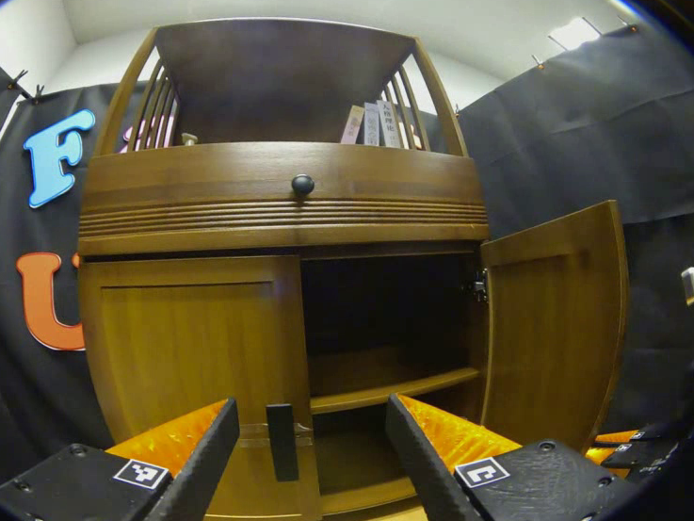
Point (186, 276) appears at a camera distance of 28 centimeters.
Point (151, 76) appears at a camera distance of 40 centimeters.
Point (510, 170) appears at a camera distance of 95 centimeters.
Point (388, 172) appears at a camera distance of 36 centimeters.
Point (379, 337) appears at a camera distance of 62 centimeters.
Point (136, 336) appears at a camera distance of 26 centimeters.
